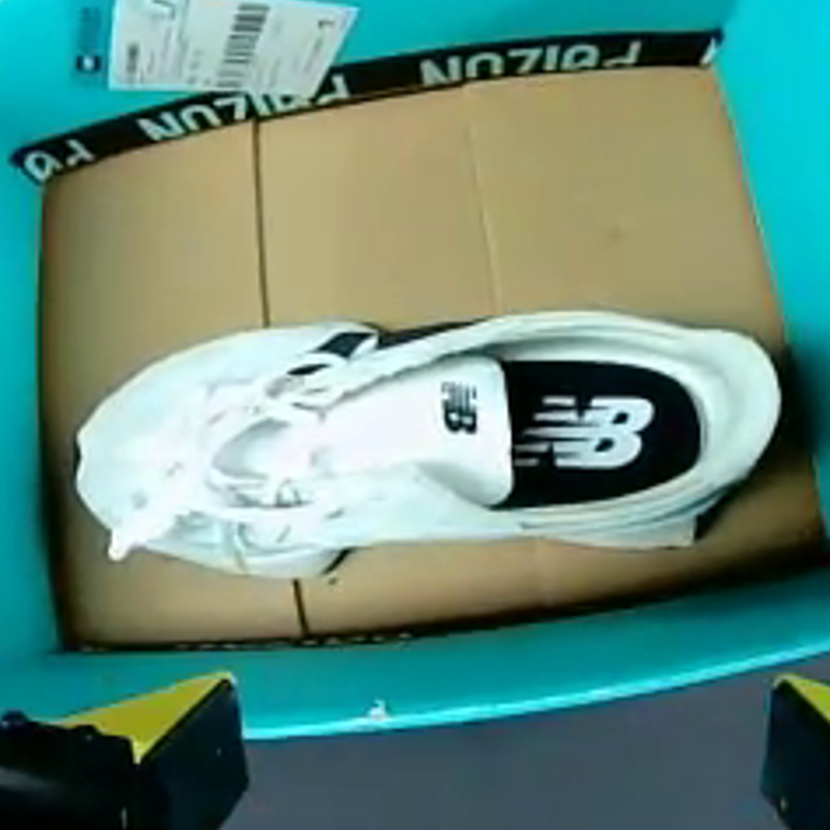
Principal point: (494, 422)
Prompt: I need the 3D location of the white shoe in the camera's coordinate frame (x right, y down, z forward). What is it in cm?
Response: -3.7, 0.8, 25.0

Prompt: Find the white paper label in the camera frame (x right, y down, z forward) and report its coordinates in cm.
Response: -13.4, -17.3, 28.0

